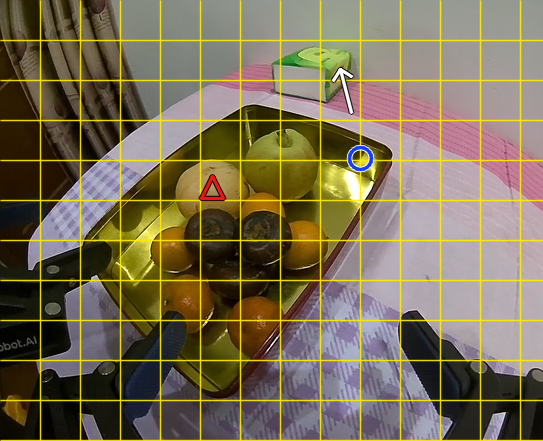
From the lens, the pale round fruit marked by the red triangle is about 7.6 inches away.
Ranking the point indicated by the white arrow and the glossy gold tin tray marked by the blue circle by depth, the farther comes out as the point indicated by the white arrow.
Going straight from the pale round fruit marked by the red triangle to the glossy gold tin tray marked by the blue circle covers 5.6 inches.
